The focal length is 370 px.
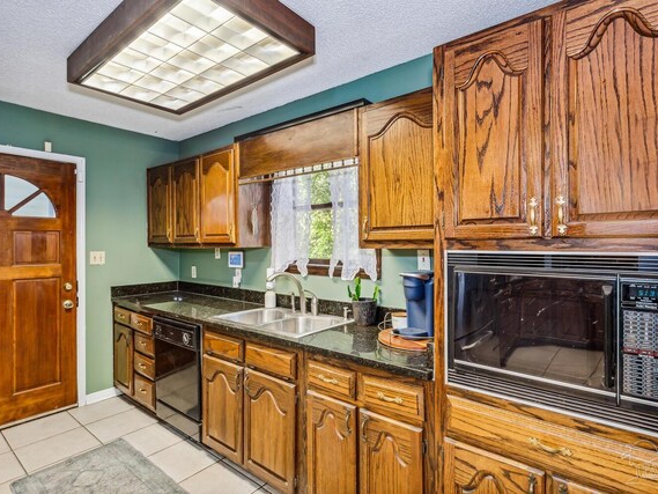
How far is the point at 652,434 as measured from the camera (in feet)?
3.38

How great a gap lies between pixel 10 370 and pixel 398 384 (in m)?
3.12

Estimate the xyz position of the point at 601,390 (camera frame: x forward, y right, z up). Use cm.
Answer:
(110, 83, -44)

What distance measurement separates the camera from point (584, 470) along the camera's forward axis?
1138 mm

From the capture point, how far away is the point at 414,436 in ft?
4.91

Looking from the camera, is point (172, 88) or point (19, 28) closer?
point (19, 28)

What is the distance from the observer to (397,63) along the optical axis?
7.19ft

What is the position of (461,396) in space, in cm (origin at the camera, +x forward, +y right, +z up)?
(140, 51, -57)

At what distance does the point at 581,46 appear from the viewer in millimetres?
1153

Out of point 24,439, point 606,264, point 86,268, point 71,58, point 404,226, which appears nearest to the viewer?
point 606,264

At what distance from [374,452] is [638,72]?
5.51 ft

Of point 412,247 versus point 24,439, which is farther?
point 24,439

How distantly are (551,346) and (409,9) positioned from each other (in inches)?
61.5

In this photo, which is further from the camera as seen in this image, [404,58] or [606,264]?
[404,58]

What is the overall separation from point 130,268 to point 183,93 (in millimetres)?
1928

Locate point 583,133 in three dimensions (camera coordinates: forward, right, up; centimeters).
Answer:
(115, 81, 36)

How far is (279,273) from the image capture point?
2.67m

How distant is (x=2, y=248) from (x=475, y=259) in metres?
3.39

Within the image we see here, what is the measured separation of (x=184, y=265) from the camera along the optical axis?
12.9 feet

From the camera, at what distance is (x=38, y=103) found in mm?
2921

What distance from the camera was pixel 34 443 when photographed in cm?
271

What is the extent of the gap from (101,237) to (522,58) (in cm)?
352

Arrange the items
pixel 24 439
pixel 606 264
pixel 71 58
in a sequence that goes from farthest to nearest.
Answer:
pixel 24 439
pixel 71 58
pixel 606 264
